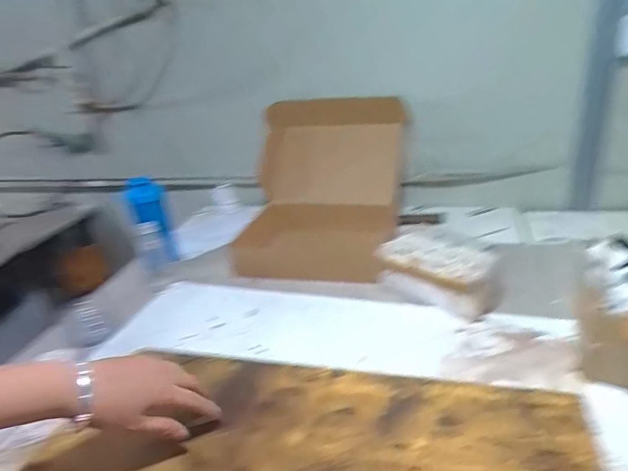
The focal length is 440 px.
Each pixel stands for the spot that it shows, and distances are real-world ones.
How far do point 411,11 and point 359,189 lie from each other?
0.56m

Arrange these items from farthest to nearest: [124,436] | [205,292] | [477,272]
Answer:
[205,292] → [477,272] → [124,436]

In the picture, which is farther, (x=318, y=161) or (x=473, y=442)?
(x=318, y=161)

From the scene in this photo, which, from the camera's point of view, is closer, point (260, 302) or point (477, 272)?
point (477, 272)

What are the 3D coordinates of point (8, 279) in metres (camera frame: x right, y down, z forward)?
(-1.147, 0.168, 1.796)

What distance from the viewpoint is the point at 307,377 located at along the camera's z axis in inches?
22.53

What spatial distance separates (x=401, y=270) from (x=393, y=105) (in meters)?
0.58

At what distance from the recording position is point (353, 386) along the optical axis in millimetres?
545

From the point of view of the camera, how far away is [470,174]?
1.31m

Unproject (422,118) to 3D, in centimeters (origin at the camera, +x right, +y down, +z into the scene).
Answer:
(32.1, -34.4, 127.8)

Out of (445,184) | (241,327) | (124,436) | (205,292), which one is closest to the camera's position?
(124,436)

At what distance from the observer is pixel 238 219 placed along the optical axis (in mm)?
1522

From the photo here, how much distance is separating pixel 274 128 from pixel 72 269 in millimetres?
1073

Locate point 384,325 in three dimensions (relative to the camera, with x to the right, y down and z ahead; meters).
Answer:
(0.141, 0.177, 0.867)

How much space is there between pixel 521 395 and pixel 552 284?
0.47 metres

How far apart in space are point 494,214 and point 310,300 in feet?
2.29

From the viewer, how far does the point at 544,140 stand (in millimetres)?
1219

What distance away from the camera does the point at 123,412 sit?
443 mm

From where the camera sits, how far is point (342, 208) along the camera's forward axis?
1292 millimetres

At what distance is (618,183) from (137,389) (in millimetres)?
1273

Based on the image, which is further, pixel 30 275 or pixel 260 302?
pixel 30 275

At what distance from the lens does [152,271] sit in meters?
1.09

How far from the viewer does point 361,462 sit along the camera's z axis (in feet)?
1.46
